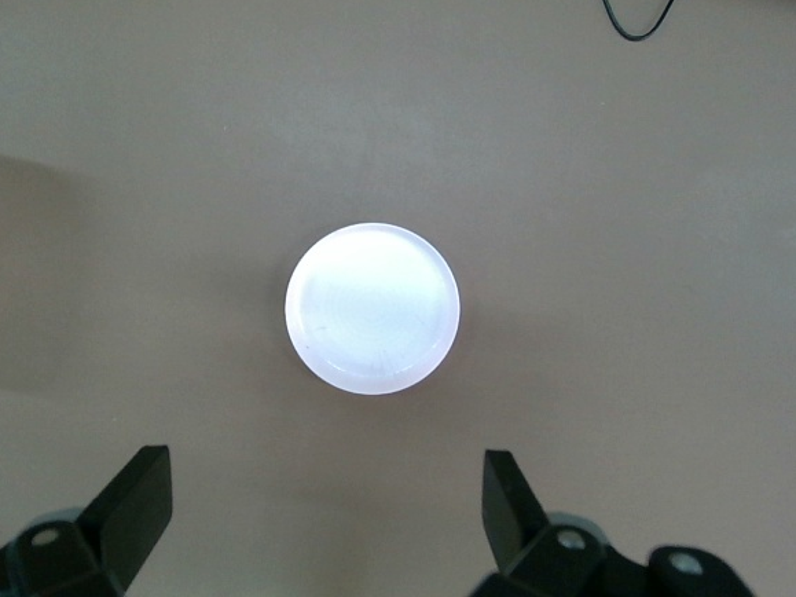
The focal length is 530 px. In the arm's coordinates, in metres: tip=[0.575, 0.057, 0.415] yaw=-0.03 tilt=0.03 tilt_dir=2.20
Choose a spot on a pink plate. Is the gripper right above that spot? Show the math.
Pink plate: pixel (371, 307)
Spot straight below the gripper: (361, 289)
Gap right in the picture ≈ 0.011 m
Gap up in the picture ≈ -0.020 m
Picture right, in the arm's axes = (cos(yaw), sin(yaw)) = (cos(-0.03), sin(-0.03)) = (1.000, -0.030)
Picture up, in the arm's axes = (-sin(yaw), cos(yaw)) = (0.030, 1.000)
Move = gap right × picture right + gap up × picture up = 0.011 × (1.000, -0.030) + (-0.020) × (0.030, 1.000) = (0.010, -0.020) m
Target = tip + move = (0.575, 0.057) + (0.010, -0.020) = (0.585, 0.037) m
Length of the move = √(0.010² + (-0.020)²) = 0.022 m
Lined up (within 0.02 m)? 0.022 ≥ 0.02, so no
